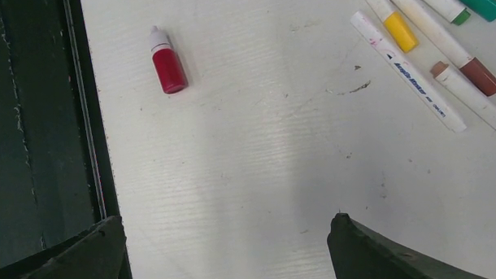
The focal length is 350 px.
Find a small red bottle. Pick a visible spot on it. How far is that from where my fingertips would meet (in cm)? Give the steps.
Where the fingertips would meet: at (226, 225), depth: about 14.9 cm
Small red bottle: at (164, 58), depth: about 29.6 cm
Ahead = object depth - fingertip depth = 29.6 - 14.9 = 14.7 cm
Right of the fingertips: about -5.3 cm
Down from the fingertips: about -12.3 cm
Total distance = sqrt(ahead^2 + right^2 + down^2) = sqrt(14.7^2 + (-5.3)^2 + (-12.3)^2) = 19.9 cm
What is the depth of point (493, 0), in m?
0.25
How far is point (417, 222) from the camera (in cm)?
28.1
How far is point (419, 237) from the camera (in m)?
0.28
